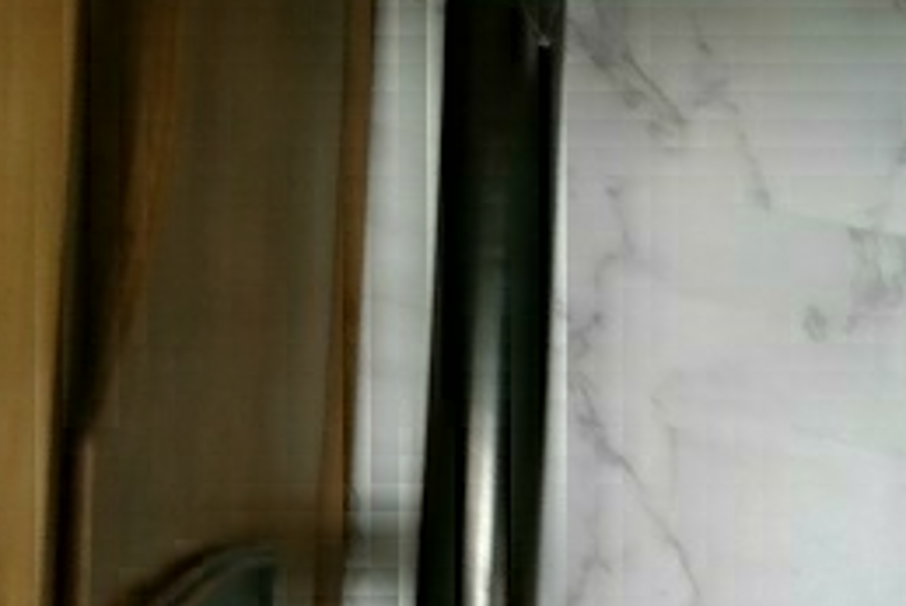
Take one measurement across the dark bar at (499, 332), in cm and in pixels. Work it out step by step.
True span ≈ 1.9 cm
Endpoints: (435, 330), (547, 334)
Span in the image = √((547 − 435)² + (334 − 330)²) = 112 px
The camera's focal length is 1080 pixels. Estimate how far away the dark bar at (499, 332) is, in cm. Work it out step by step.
Depth = focal length × true span ÷ span in the image = 1080 × 1.9 ÷ 112 = 18.3 cm
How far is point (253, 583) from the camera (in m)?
0.197
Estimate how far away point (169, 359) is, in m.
0.175
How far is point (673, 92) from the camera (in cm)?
26.2
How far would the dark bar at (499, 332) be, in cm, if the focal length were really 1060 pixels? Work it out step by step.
Depth = focal length × true span ÷ span in the image = 1060 × 1.9 ÷ 112 = 18.0 cm
